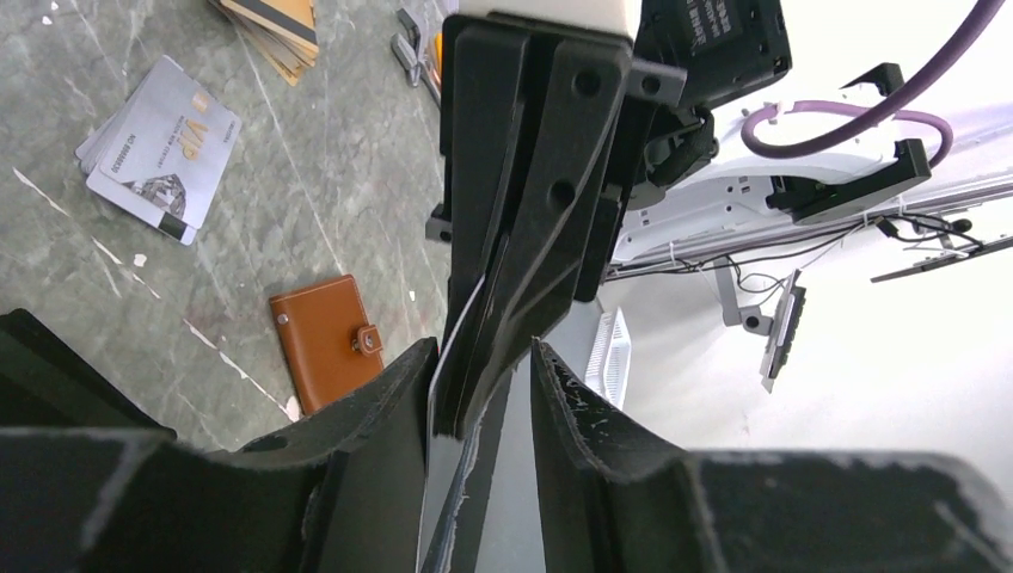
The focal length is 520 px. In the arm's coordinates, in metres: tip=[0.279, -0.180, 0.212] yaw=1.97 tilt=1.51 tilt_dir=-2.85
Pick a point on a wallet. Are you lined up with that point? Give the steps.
Wallet: pixel (332, 345)
Going straight down, the gripper lands at: (99, 438)
Gap right in the picture ≈ 0.112 m
Gap up in the picture ≈ 0.094 m
Picture right, in the arm's axes = (cos(yaw), sin(yaw)) = (cos(1.97), sin(1.97)) = (-0.389, 0.921)
Picture up, in the arm's axes = (-sin(yaw), cos(yaw)) = (-0.921, -0.389)
Move = gap right × picture right + gap up × picture up = 0.112 × (-0.389, 0.921) + 0.094 × (-0.921, -0.389) = (-0.130, 0.067) m
New position = tip + move = (0.279, -0.180) + (-0.130, 0.067) = (0.149, -0.113) m
Distance to move = √((-0.130)² + 0.067²) = 0.146 m
Lined up (within 0.02 m)? 0.146 ≥ 0.02, so no
